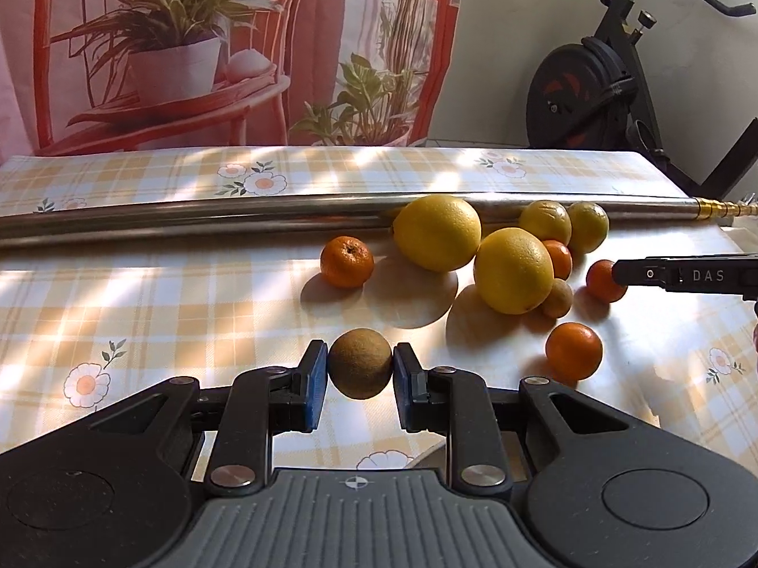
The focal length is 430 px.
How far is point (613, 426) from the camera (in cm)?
6.7
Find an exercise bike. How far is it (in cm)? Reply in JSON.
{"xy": [587, 100], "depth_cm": 106.9}
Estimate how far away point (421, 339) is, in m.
0.259
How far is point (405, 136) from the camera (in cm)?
99.9
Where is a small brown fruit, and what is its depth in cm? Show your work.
Location: (360, 354)
Endpoints: (359, 328), (359, 399)
Size in the image = 399 − 328 = 71 px
True size ≈ 2.5 cm
Distance from the camera = focal length × true size / size in the image = 430 × 2.5 / 71 = 15.1 cm
